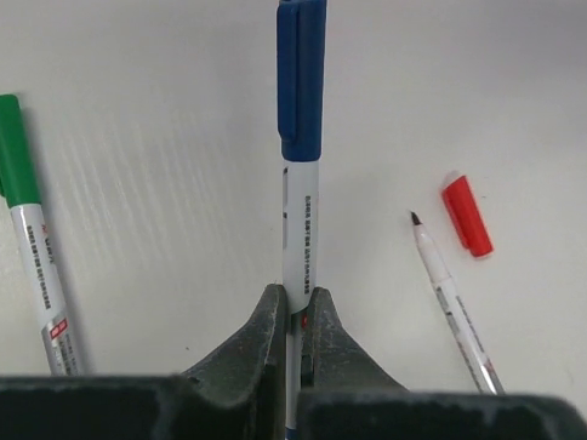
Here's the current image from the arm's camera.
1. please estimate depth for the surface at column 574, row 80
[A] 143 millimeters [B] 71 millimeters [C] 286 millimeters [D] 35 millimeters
[C]
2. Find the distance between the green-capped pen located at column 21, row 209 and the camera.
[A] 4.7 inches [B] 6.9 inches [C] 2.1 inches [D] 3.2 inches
[B]
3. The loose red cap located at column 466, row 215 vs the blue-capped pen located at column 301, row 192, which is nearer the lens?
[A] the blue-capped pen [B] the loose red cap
[A]
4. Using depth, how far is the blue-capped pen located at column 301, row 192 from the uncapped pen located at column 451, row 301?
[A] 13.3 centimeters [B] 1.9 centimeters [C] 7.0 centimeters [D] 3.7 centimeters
[A]
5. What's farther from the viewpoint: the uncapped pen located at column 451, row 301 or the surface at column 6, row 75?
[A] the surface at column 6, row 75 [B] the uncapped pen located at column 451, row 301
[B]
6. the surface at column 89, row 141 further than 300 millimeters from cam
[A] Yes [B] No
[B]
